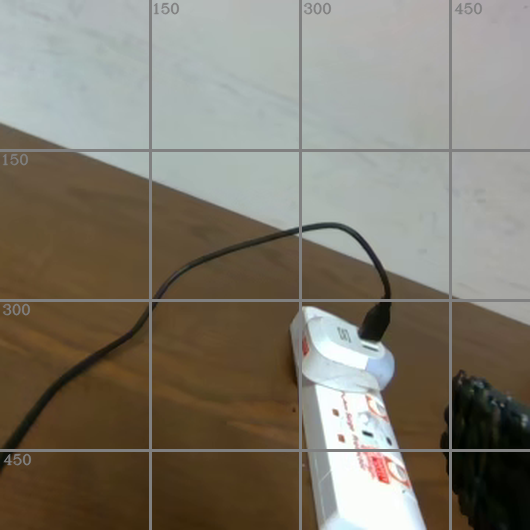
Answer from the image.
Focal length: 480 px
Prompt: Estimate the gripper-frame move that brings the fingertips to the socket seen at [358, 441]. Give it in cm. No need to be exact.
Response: 10 to the right, then 17 down, then 17 forward

